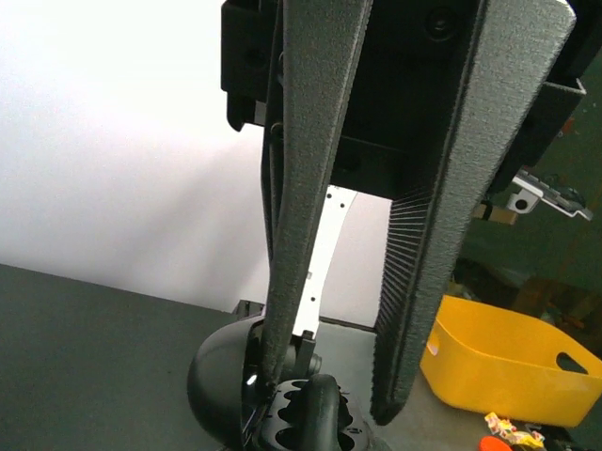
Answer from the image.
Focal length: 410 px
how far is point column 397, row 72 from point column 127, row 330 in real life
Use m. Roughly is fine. 0.62 m
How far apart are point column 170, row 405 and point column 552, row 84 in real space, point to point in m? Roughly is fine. 0.53 m
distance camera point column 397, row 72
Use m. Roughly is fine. 0.10 m
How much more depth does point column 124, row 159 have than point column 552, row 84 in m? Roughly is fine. 0.58 m
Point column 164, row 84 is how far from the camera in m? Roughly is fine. 0.65 m
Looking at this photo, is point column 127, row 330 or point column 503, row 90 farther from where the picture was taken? point column 127, row 330
